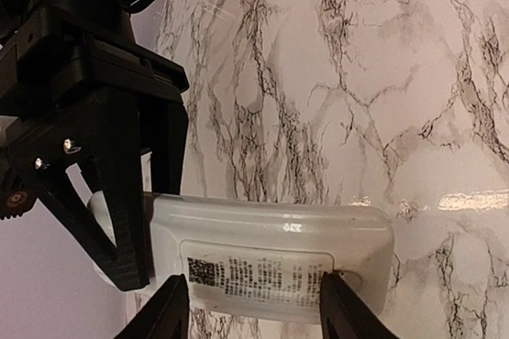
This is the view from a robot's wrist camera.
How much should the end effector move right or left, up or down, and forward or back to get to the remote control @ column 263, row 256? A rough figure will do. Right 0 cm, up 1 cm, forward 1 cm
